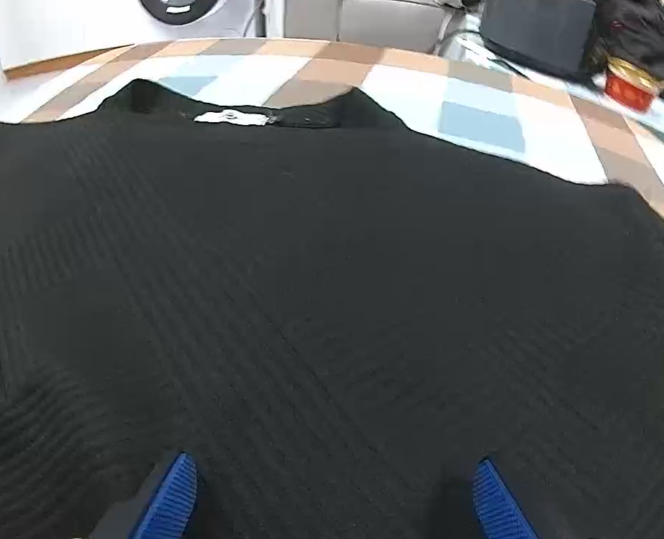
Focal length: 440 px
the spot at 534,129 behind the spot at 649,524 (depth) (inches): 8.7
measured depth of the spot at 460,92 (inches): 14.2
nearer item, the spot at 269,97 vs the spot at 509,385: spot at 509,385
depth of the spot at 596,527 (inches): 4.0
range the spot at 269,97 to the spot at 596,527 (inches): 13.4
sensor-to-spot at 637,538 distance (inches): 3.8
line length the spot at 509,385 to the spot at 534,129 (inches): 10.2
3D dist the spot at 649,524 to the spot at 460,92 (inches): 14.0
